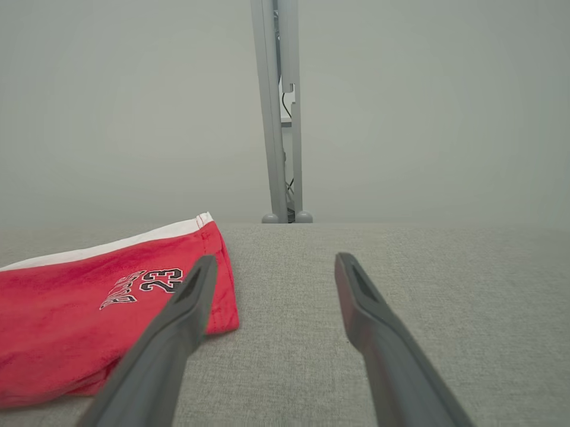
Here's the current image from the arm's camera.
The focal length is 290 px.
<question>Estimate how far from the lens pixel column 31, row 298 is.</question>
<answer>about 0.216 meters</answer>
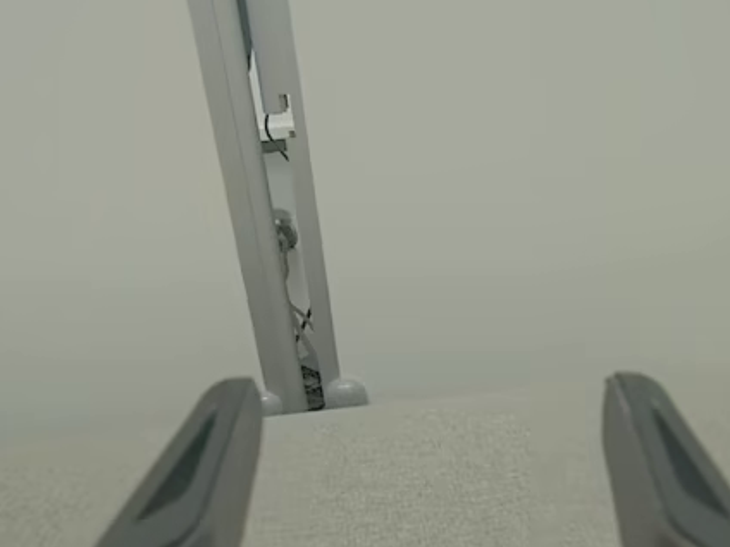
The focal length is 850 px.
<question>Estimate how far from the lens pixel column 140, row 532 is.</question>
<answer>about 0.081 meters</answer>
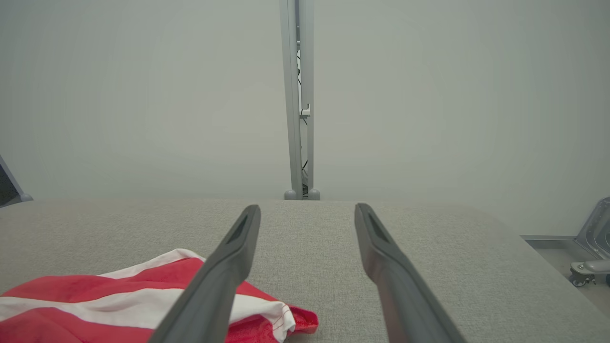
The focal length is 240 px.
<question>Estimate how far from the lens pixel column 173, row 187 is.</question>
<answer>about 0.770 meters</answer>
